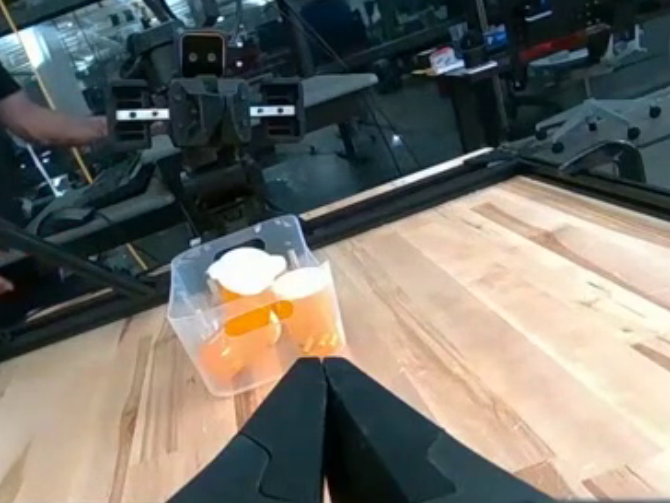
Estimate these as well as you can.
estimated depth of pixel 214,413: 46.8 cm
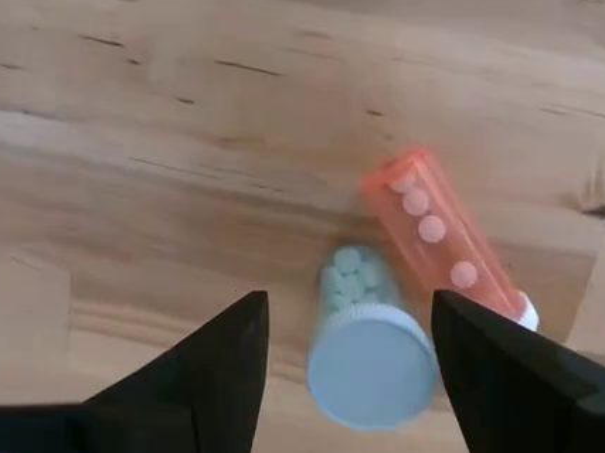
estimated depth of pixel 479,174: 14.2 cm
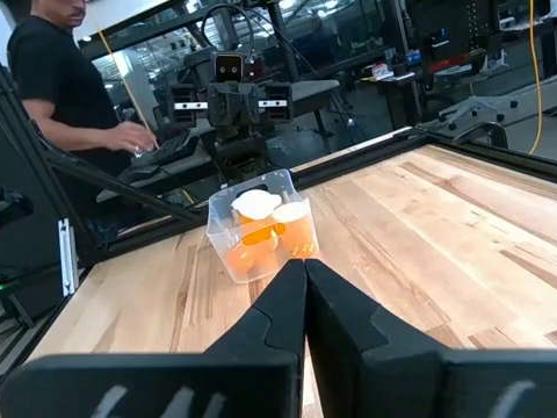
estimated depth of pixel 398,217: 53.1 cm
